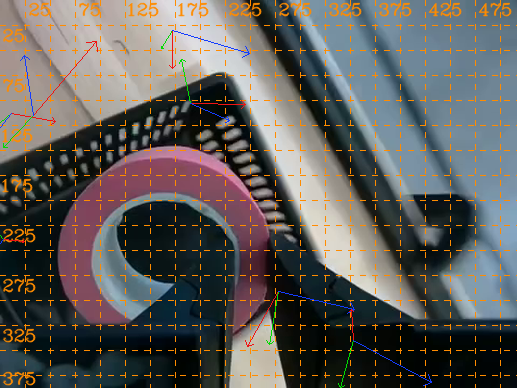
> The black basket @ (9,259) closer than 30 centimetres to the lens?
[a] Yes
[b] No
a
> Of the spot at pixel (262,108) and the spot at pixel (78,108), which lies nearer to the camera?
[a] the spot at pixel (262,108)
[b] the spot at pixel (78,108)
b
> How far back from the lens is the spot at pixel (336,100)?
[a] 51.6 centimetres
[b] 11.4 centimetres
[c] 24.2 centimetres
c
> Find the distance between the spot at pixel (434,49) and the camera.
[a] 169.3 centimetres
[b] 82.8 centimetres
a
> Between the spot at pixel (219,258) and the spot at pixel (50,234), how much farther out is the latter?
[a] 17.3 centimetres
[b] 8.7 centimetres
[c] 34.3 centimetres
b
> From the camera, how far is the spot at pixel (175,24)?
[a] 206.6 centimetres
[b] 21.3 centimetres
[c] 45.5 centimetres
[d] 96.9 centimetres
b
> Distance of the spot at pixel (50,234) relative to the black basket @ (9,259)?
2.2 centimetres.
